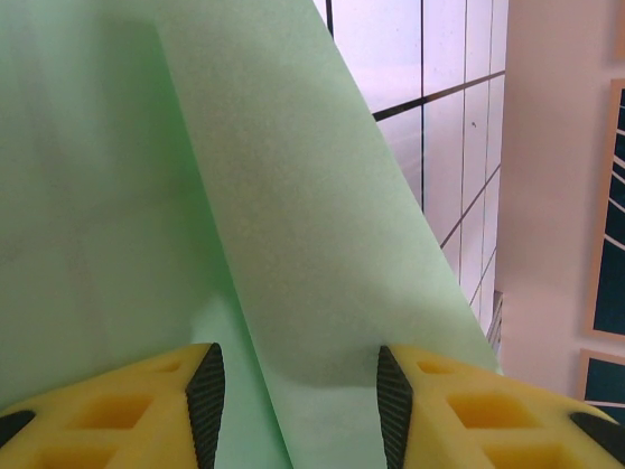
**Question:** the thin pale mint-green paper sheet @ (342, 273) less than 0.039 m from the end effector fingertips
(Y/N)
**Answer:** Y

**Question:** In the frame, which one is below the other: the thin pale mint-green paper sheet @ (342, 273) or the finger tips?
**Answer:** the finger tips

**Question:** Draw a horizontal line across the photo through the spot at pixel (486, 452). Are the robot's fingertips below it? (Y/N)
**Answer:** N

